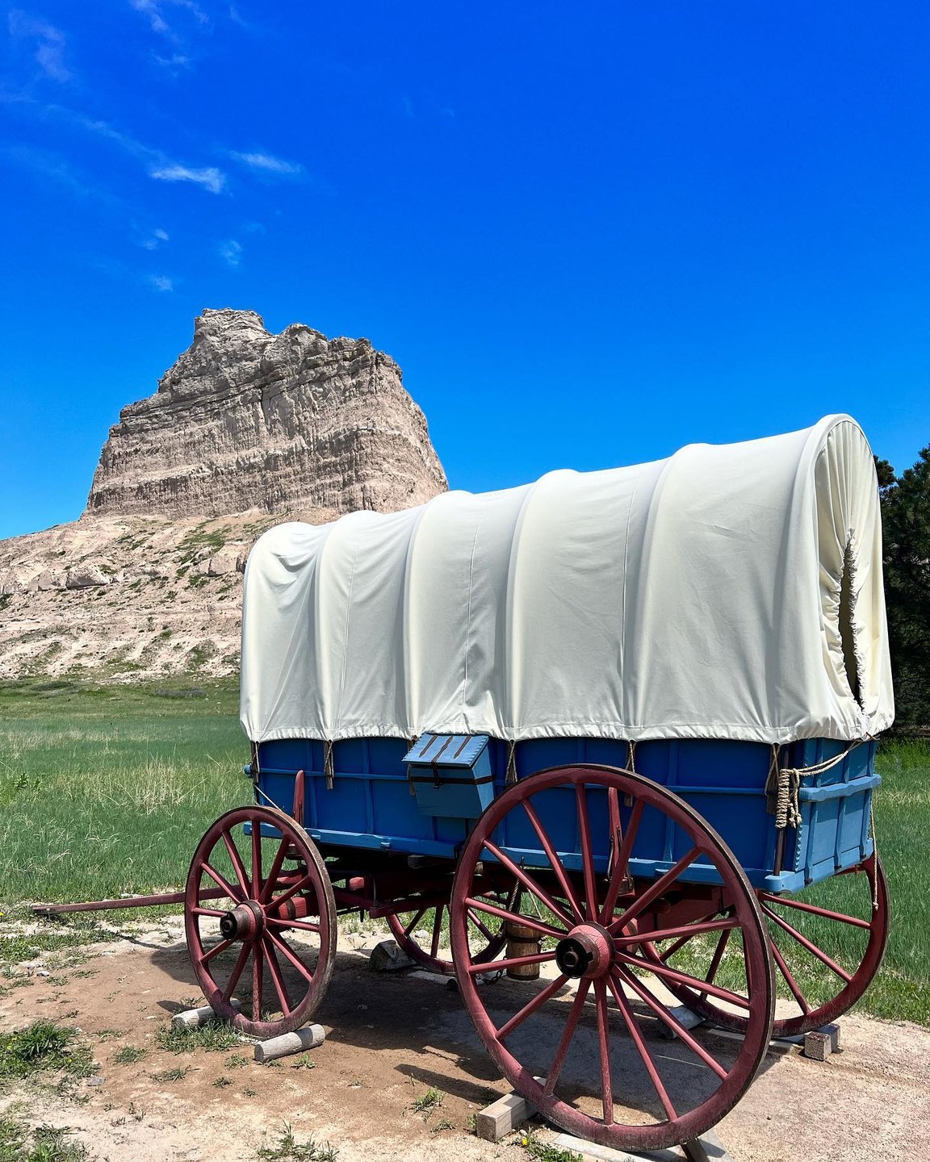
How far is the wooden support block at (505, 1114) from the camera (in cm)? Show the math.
Edge pixels: (476, 1134), (527, 1102)
Real size ~ 29.2 cm
Size in pixels = sqrt((527 - 476)**2 + (1134 - 1102)**2) = 60 px
Focal length ~ 910 px
Distance from the camera = focal length * real size / size in pixels = 910 * 29.2 / 60 = 442.9 cm
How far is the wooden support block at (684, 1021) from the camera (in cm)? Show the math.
Edge pixels: (660, 1035), (699, 1014)
Real size ~ 28.4 cm
Size in pixels = sqrt((699 - 660)**2 + (1035 - 1014)**2) = 44 px
Distance from the camera = focal length * real size / size in pixels = 910 * 28.4 / 44 = 587.4 cm
